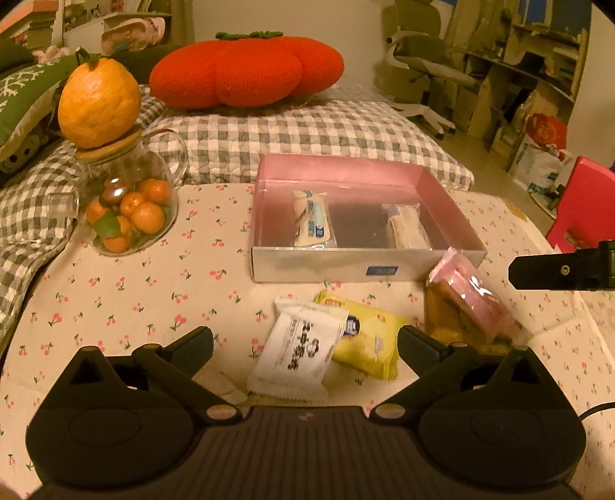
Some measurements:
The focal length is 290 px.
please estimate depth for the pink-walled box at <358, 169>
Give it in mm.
406 mm.
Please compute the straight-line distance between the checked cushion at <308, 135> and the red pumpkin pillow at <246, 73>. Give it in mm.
134 mm.
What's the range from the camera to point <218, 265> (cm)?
29 cm.
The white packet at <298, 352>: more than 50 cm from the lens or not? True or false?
False.
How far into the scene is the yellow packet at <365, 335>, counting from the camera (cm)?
22 cm.
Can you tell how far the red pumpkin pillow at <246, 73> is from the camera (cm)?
34 cm.
